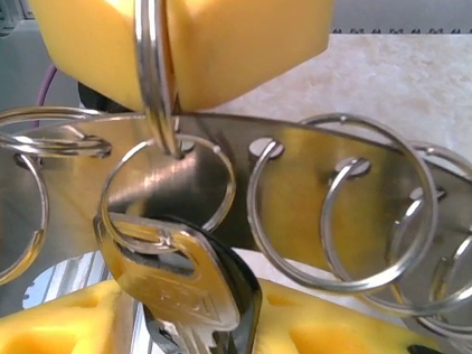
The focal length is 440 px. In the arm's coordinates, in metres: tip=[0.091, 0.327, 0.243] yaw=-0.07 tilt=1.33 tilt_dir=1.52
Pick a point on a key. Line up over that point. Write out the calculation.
Key: pixel (194, 290)
Spot straight below the gripper: (185, 300)
Gap right in the picture ≈ 0.003 m
Gap up in the picture ≈ -0.012 m (measured parallel to the ground, though from here the point appears above the landing spot)
Picture right, in the arm's axes = (cos(yaw), sin(yaw)) = (cos(-0.07), sin(-0.07)) = (0.998, -0.070)
Picture up, in the arm's axes = (-sin(yaw), cos(yaw)) = (0.070, 0.998)
Move = gap right × picture right + gap up × picture up = 0.003 × (0.998, -0.070) + (-0.012) × (0.070, 0.998) = (0.002, -0.012) m
Target = tip + move = (0.091, 0.327) + (0.002, -0.012) = (0.093, 0.315) m
Distance to move = √(0.002² + (-0.012)²) = 0.012 m
Lined up already (within 0.02 m)? 0.012 < 0.02, so yes
